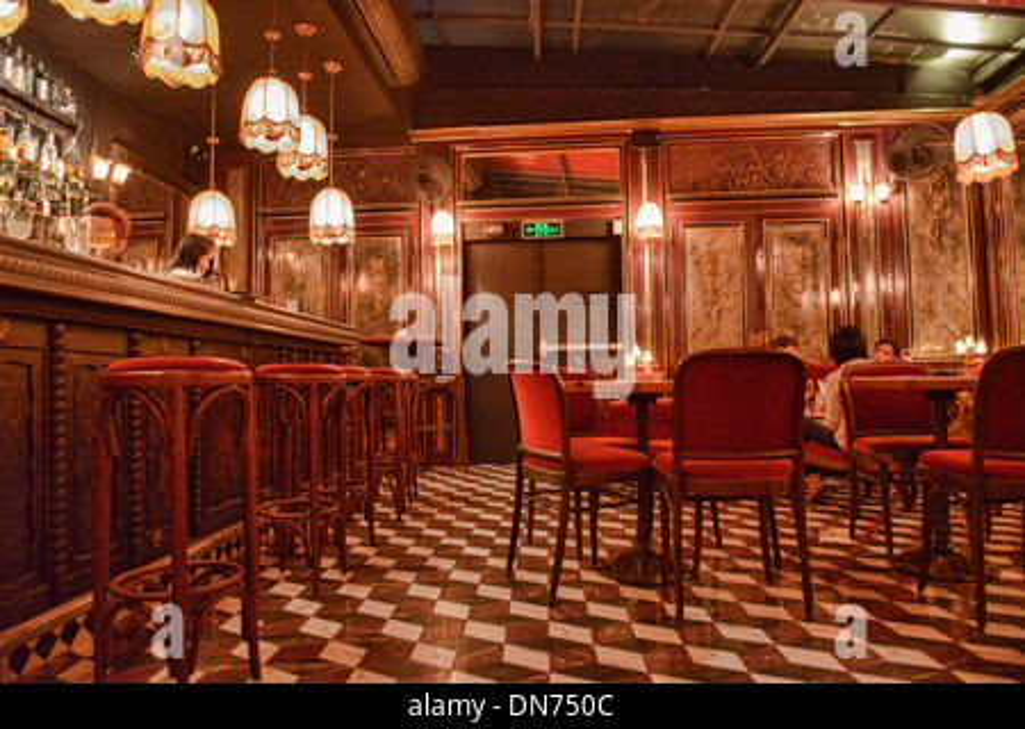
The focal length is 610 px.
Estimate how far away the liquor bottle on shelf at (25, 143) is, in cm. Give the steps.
Edges: (27, 122), (27, 164)
Real size ≈ 23.1 cm
Apparent size = 164 − 122 = 42 px
Distance = focal length × real size ÷ apparent size = 610 × 23.1 ÷ 42 = 335.5 cm
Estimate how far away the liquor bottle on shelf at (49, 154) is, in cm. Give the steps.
Edges: (51, 135), (47, 172)
Real size ≈ 21.0 cm
Apparent size = √((51 − 47)² + (172 − 135)²) = 37 px
Distance = focal length × real size ÷ apparent size = 610 × 21.0 ÷ 37 = 346.2 cm
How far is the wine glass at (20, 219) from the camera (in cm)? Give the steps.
Edges: (19, 200), (20, 238)
Real size ≈ 12.5 cm
Apparent size = √((20 − 19)² + (238 − 200)²) = 38 px
Distance = focal length × real size ÷ apparent size = 610 × 12.5 ÷ 38 = 200.7 cm
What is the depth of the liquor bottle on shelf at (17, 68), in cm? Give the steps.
Edges: (17, 45), (20, 90)
Real size ≈ 31.5 cm
Apparent size = √((20 − 17)² + (90 − 45)²) = 45 px
Distance = focal length × real size ÷ apparent size = 610 × 31.5 ÷ 45 = 427.0 cm
